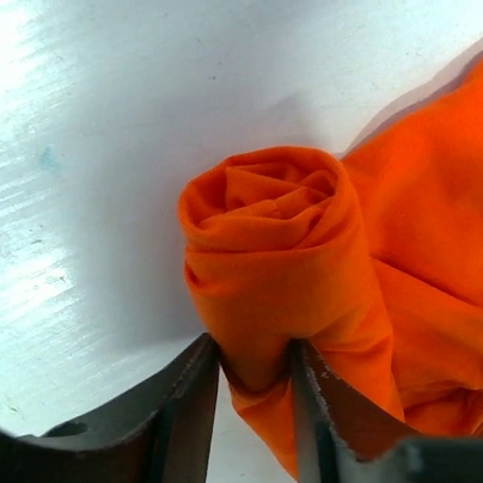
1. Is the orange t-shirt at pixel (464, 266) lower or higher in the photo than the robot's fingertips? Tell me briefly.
The orange t-shirt at pixel (464, 266) is higher in the photo.
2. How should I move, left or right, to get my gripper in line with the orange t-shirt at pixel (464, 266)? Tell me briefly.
Should be right.
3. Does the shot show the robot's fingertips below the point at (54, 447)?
No.
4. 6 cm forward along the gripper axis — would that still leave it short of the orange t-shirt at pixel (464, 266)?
no
